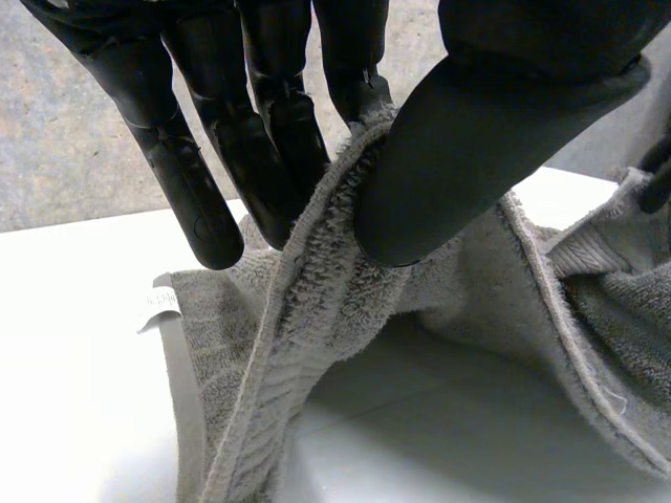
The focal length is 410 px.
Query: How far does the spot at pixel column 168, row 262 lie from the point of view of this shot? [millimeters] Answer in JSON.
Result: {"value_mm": 480}
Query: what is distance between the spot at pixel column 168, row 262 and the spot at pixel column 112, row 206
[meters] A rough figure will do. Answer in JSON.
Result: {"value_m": 0.25}
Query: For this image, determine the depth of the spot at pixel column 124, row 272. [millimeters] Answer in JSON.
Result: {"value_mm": 460}
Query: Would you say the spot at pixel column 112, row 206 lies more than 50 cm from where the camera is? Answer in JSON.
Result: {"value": true}
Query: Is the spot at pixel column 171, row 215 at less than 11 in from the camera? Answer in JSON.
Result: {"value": false}
